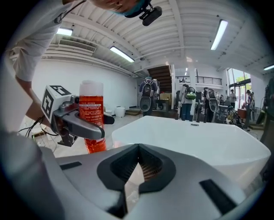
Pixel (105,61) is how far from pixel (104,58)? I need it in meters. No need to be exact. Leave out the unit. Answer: 0.2
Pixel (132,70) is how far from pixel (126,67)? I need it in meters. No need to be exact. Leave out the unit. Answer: 0.4
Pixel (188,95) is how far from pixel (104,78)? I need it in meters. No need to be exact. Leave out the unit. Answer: 3.7
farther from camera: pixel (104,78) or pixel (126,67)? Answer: pixel (126,67)
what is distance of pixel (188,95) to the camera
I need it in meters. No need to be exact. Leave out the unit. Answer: 1.7
